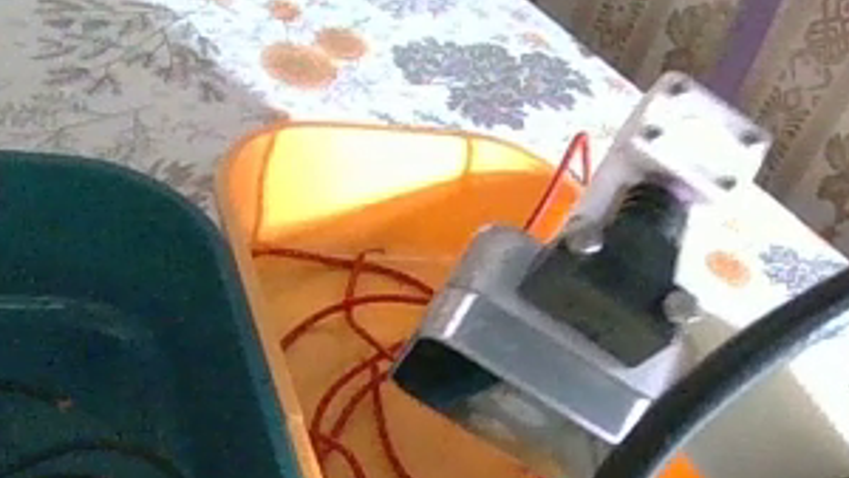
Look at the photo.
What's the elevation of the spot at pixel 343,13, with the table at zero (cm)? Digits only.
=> 0.0
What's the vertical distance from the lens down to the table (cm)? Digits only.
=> 31.9
